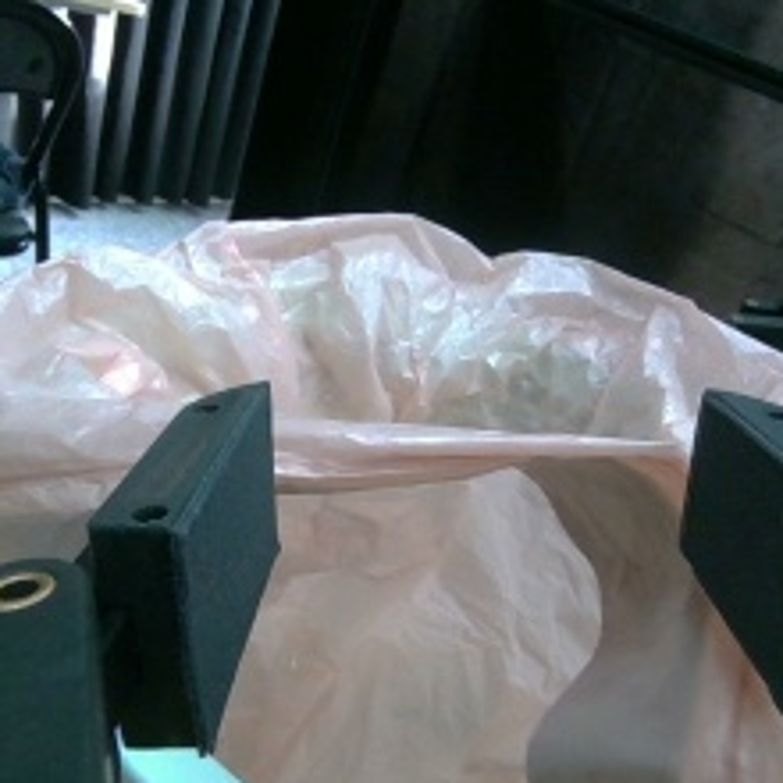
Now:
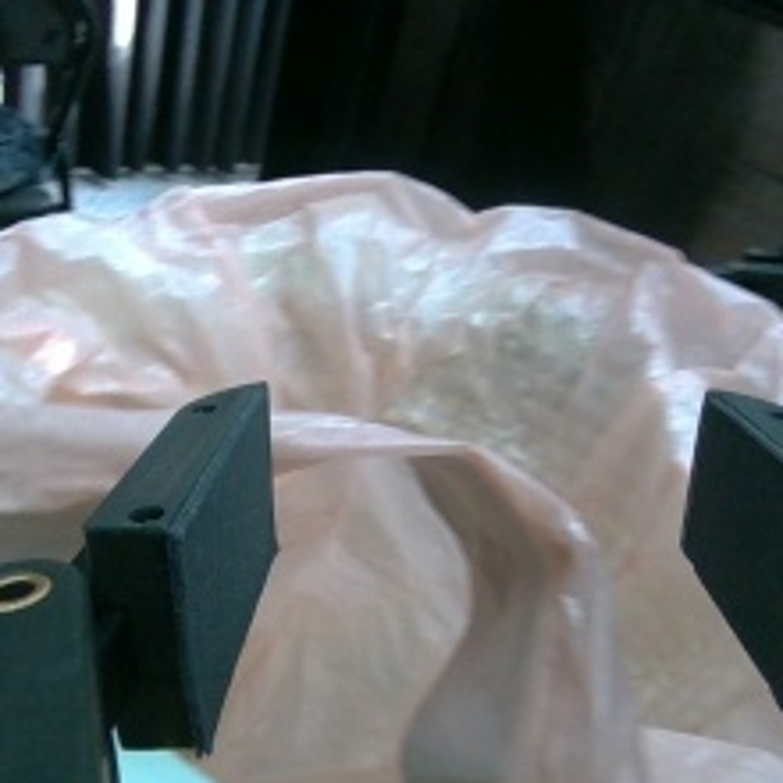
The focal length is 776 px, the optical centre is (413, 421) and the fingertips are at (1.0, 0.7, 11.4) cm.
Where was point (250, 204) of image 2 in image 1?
[281, 240]
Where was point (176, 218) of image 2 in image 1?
[213, 252]
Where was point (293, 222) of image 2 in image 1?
[319, 260]
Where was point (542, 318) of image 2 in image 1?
[556, 360]
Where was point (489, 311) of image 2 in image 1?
[504, 352]
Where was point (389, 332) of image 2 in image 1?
[409, 371]
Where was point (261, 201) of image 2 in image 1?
[292, 237]
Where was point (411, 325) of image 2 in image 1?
[430, 365]
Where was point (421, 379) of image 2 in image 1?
[437, 417]
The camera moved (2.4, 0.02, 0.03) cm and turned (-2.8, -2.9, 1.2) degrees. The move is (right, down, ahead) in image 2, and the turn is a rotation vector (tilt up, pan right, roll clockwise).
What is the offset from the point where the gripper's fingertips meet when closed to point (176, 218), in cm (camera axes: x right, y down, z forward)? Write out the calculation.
Same point in image 1: (213, 252)
Lens distortion: small
Without the rotation = (213, 252) rotated by (2.8, 2.9, -1.2) degrees = (248, 218)
Disparity in x = 248 - 176 = 72 px
Pixels from centre = 248 - 413 = -165 px
Depth = (focal length * move right - pixels from centre * move ahead) / disparity = (776 * 2.4 - (-165) * 0.03) / 72 = (1862.4 - (-4.95)) / 72 = 1867.35 / 72 = 25.9 cm
Right of the camera = (x - centre x) * depth / focal length = (176 - 413) * 25.9 / 776 = -7.9 cm
Down from the camera = (y - centre y) * depth / focal length = (218 - 421) * 25.9 / 776 = -6.8 cm
From the fingertips = (right, down, depth) - fingertips = (-7.9, -6.8, 25.9) - (1.0, 0.7, 11.4) = (-8.9, -7.5, 14.5) cm
Would the fingertips close on that exact spot? no
